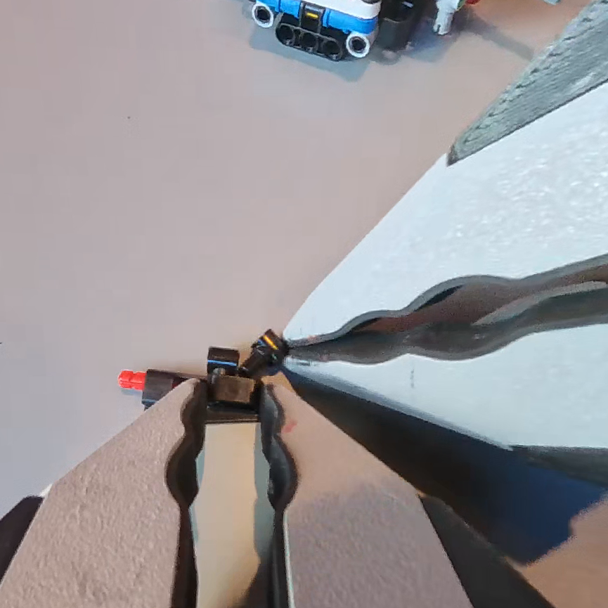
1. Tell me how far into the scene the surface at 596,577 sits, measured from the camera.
13.9cm.
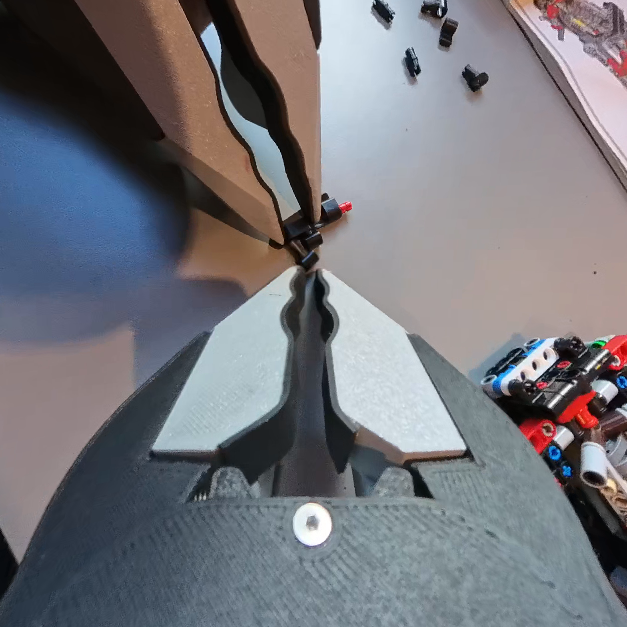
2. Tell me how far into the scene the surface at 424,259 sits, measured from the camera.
16.7cm.
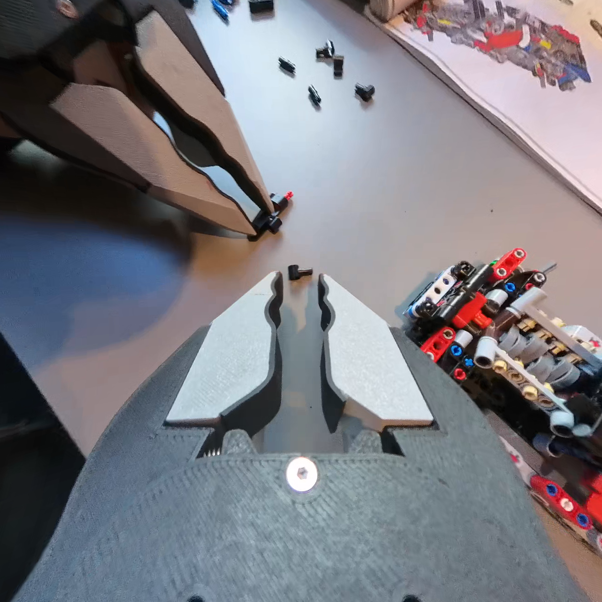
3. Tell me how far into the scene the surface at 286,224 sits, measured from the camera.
17.7cm.
